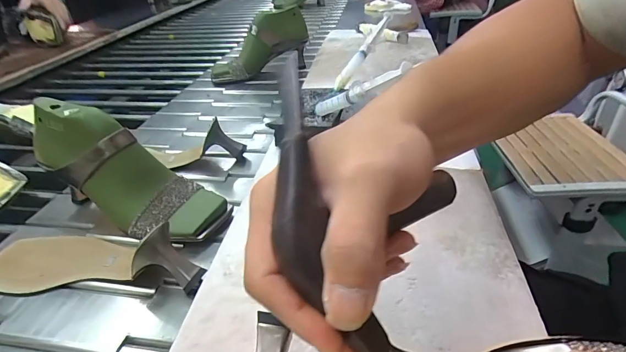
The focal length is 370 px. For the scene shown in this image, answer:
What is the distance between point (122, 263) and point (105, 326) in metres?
0.065

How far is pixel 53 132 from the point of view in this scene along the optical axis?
16.21 inches

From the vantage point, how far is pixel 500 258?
0.302 metres

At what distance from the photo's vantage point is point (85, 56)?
105.5cm

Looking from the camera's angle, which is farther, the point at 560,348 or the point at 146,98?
the point at 146,98

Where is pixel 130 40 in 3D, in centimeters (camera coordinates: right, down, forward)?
(-62.0, -45.9, 126.0)

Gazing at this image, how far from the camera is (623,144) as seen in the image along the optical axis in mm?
1248

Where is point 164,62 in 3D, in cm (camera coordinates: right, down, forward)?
(-42.2, -32.2, 105.6)

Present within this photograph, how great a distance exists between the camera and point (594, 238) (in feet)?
2.916

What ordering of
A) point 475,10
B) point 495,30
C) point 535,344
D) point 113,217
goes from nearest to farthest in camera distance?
point 535,344, point 495,30, point 113,217, point 475,10

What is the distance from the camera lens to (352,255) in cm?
14.4

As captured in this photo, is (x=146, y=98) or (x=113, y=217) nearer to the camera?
(x=113, y=217)

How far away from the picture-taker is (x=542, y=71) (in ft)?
0.975

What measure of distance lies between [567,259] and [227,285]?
2.979 feet

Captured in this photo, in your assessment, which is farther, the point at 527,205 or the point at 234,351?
the point at 527,205

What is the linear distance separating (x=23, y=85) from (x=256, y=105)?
2.053ft

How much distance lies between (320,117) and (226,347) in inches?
11.65

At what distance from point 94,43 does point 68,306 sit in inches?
43.16

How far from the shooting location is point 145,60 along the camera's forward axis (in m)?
1.096

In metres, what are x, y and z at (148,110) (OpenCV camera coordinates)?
(-0.341, -0.135, 0.768)

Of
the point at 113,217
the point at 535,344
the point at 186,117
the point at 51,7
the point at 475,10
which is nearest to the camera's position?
the point at 535,344

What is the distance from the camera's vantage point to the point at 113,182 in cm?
40.2

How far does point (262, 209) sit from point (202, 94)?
2.254 feet
